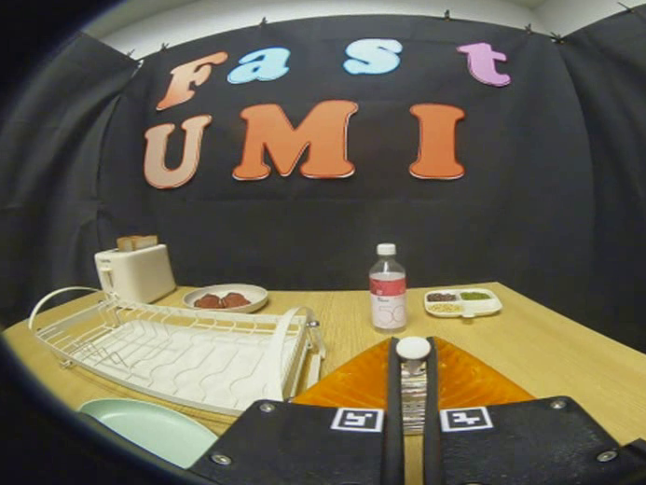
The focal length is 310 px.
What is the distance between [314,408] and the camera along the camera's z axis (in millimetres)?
78

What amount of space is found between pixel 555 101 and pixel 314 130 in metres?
0.77

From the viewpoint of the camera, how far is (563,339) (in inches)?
13.61

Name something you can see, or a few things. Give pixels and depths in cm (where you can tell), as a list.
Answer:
- pale green plate (148, 431)
- divided white snack tray (462, 301): 57.0 cm
- spoon (414, 348)
- wooden table (590, 374): 23.3 cm
- white wire dish rack (172, 346)
- water bottle (386, 287)

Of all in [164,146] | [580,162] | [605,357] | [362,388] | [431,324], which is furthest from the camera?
[164,146]

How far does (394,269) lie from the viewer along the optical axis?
0.48 meters

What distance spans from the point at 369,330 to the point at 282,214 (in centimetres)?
46.2

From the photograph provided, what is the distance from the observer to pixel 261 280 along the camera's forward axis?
34.37 inches

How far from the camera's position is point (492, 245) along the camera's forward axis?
2.516 ft

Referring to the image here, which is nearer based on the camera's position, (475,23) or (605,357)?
(605,357)

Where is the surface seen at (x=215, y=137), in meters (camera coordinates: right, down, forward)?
(-0.350, -0.359, 0.859)

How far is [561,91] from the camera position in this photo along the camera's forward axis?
647 millimetres

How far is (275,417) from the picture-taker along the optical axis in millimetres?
75

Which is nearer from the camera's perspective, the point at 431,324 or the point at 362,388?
the point at 362,388

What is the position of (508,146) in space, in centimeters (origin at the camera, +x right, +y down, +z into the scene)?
(52.6, -32.8, 73.0)

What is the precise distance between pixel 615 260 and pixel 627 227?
0.13m

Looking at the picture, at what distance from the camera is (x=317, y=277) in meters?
0.84

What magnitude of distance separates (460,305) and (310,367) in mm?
344
